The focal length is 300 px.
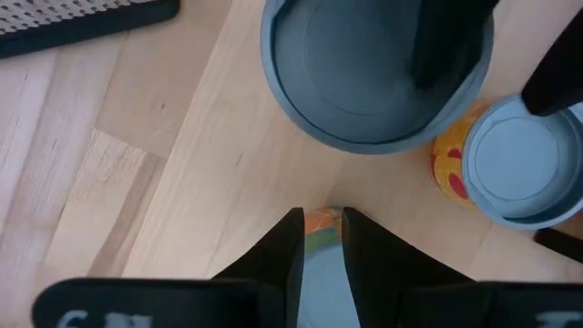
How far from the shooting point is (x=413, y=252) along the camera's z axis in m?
0.070

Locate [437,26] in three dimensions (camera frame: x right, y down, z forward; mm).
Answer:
(35, -34, 71)

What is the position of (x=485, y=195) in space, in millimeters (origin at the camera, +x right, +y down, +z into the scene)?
(95, 14, 146)

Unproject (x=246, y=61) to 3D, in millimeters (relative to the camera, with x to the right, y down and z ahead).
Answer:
(-27, -59, 165)

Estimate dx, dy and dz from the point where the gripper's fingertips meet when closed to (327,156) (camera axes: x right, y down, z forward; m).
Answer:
(0.009, -0.025, 0.060)

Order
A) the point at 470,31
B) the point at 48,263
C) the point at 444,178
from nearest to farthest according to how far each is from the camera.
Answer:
the point at 470,31, the point at 444,178, the point at 48,263

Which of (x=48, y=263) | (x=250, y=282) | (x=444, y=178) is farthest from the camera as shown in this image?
(x=48, y=263)

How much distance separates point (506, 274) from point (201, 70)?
214 millimetres

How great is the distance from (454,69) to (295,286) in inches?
2.89

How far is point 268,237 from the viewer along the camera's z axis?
3.10 inches

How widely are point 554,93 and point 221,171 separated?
0.148 metres

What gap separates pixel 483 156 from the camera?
0.143m

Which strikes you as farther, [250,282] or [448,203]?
[448,203]

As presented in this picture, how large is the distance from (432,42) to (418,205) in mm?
116

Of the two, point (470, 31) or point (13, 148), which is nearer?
point (470, 31)

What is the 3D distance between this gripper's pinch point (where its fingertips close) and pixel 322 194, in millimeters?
62

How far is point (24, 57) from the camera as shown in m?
0.168

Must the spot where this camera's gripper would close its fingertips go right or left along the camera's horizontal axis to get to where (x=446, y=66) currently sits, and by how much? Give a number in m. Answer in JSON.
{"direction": "right", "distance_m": 0.031}

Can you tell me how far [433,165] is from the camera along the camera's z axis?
6.63 inches

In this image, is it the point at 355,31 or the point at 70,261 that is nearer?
the point at 355,31

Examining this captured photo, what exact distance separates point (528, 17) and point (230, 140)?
0.177 meters

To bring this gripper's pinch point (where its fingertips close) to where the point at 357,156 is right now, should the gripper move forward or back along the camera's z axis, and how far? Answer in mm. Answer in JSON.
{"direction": "forward", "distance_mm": 59}

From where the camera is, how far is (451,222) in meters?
0.172

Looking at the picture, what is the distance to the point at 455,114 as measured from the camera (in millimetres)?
85

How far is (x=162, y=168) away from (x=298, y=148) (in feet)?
0.263

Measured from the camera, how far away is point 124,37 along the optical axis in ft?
0.542

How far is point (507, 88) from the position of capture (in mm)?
163
